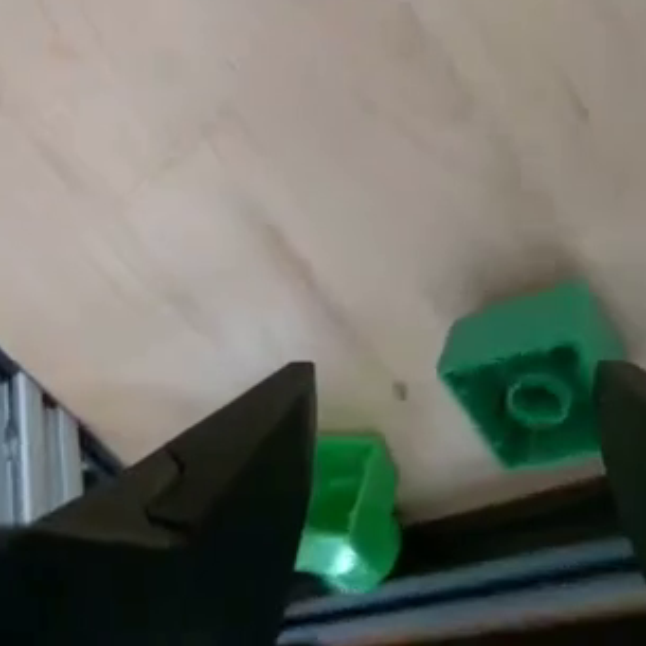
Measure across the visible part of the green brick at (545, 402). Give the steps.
Real size ≈ 3.7 cm
Edge pixels: (509, 300), (566, 461)
Size in pixels = sqrt((566 - 509)^2 + (461 - 300)^2) = 171 px
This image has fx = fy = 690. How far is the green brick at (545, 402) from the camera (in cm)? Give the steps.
Depth = focal length * real size / size in pixels = 690 * 3.7 / 171 = 14.9 cm
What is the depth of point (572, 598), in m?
0.182
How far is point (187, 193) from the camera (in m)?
0.165
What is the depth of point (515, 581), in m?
0.186
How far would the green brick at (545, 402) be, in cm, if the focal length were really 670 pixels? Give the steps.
Depth = focal length * real size / size in pixels = 670 * 3.7 / 171 = 14.5 cm
